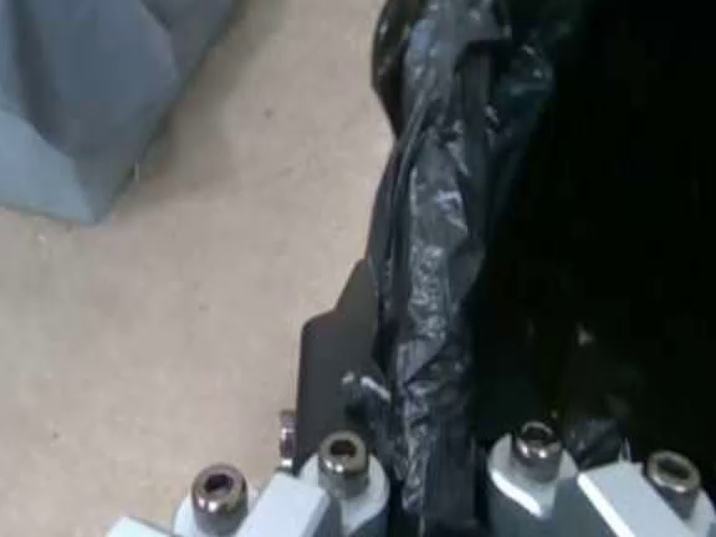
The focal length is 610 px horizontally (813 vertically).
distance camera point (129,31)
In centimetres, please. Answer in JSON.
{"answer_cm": 56.9}
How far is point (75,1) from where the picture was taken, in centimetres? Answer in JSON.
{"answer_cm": 53.3}
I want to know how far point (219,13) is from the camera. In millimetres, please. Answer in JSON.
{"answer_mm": 868}
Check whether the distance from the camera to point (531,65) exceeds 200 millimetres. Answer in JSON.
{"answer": false}
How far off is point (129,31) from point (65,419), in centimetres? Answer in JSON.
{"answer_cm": 28.2}
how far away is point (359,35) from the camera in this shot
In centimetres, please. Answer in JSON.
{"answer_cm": 88.2}
